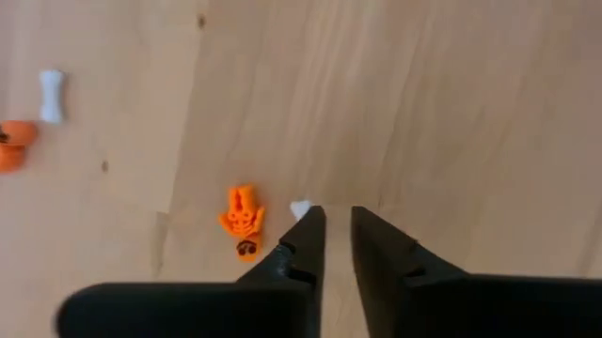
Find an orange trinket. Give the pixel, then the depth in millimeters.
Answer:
(242,218), 124 millimeters

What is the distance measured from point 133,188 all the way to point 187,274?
0.044m

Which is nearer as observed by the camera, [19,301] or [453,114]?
[453,114]

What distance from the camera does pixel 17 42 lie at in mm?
129

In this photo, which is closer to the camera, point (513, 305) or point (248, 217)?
point (513, 305)

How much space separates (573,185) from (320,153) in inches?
3.92

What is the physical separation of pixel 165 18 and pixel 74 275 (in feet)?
0.396

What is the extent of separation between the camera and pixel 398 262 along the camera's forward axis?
64 mm

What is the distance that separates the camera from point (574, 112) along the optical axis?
0.115m

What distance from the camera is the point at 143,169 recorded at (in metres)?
0.130

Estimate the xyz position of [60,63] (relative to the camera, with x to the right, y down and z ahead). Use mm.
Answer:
(-103, -47, 128)

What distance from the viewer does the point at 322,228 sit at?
85 mm

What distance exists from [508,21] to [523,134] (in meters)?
0.043

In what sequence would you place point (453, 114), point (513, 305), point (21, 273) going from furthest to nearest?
point (21, 273) → point (453, 114) → point (513, 305)

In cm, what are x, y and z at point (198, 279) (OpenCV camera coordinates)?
(-4.6, 4.7, 13.2)

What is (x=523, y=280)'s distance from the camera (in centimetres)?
3.5

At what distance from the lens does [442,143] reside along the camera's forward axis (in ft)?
0.390

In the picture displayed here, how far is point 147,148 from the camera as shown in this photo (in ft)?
0.422
